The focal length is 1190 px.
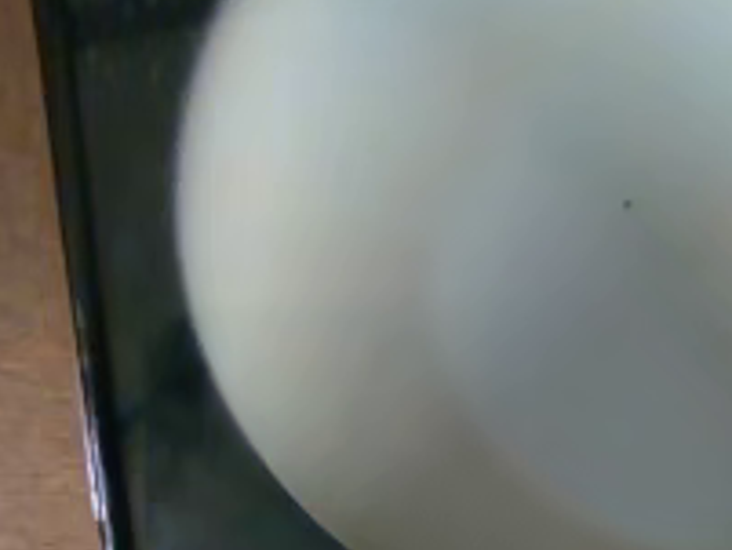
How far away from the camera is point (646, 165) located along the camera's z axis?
0.248 feet

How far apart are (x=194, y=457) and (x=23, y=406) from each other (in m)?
0.145

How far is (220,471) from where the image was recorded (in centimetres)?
8.5

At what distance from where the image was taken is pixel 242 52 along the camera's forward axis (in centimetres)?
8.3

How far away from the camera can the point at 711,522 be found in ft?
0.254

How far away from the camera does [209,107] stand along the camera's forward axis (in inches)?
3.30

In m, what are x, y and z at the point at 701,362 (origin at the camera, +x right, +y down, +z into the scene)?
(0.022, 0.006, 0.077)

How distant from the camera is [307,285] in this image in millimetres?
83

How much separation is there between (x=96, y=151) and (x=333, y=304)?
0.72 inches

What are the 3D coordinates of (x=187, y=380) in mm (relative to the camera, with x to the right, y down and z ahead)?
(-12, 7, 85)

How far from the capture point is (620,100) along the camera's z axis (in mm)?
75

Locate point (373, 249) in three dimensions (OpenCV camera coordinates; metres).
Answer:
(0.001, -0.002, 0.082)

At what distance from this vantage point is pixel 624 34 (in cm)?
7.4

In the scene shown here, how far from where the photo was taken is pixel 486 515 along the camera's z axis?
0.081m
